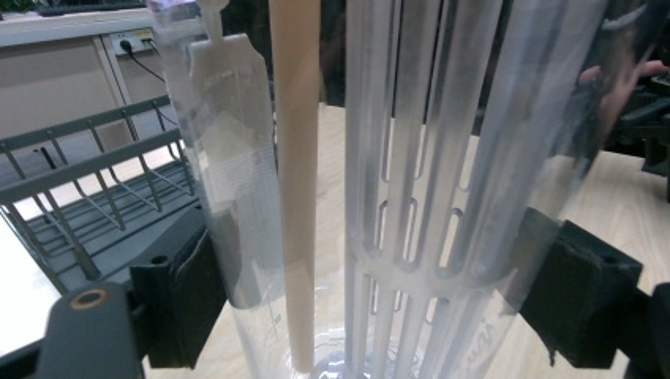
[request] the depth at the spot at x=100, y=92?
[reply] 1460 mm
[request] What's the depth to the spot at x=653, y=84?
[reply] 286 mm
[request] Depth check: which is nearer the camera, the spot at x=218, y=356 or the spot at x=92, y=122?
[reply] The spot at x=218, y=356
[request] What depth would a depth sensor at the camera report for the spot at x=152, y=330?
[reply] 68 mm
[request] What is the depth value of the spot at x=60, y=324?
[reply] 55 mm
